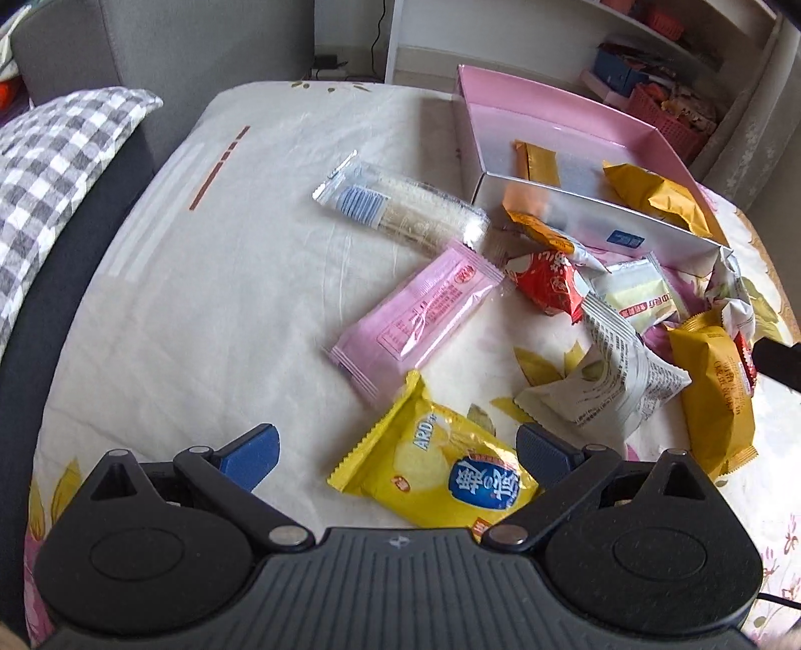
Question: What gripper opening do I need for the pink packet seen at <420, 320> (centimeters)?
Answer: Roughly 4 centimeters.

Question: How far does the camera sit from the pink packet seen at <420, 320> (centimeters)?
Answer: Roughly 18 centimeters.

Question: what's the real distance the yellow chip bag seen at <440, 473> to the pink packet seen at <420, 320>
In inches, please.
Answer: Roughly 3 inches.

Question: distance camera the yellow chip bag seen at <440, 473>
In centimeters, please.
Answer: Roughly 15 centimeters.

